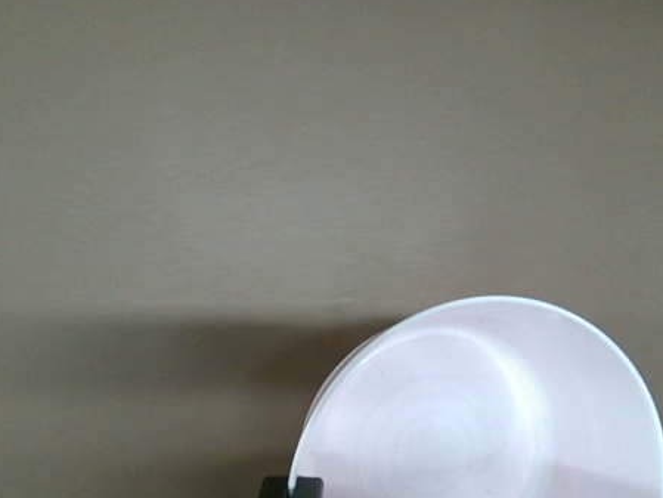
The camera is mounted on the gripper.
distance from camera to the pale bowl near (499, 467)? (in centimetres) 20.4cm
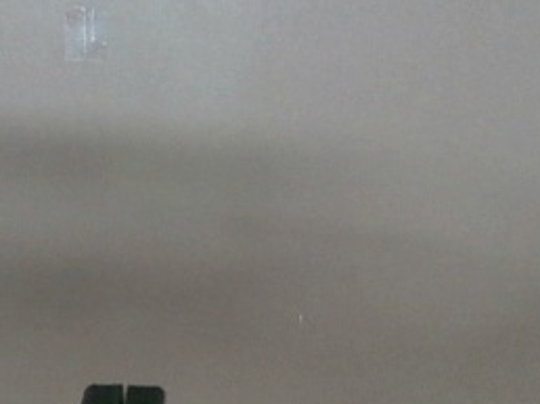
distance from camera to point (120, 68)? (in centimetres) 45.5cm
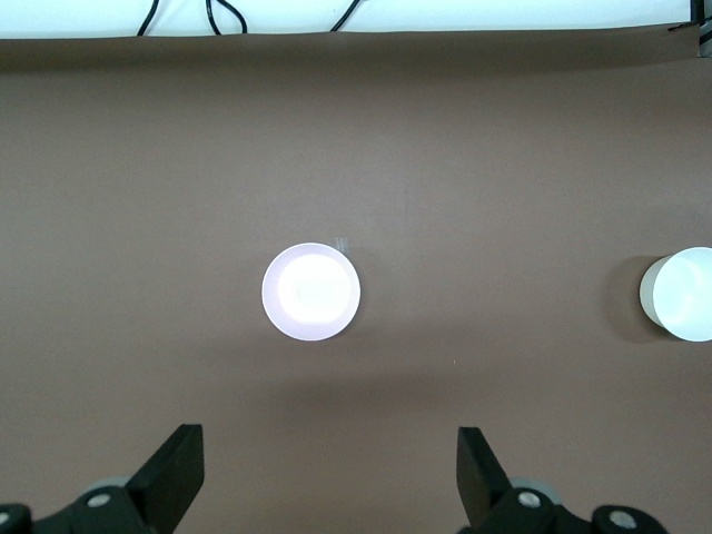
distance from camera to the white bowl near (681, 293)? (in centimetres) 54.4cm
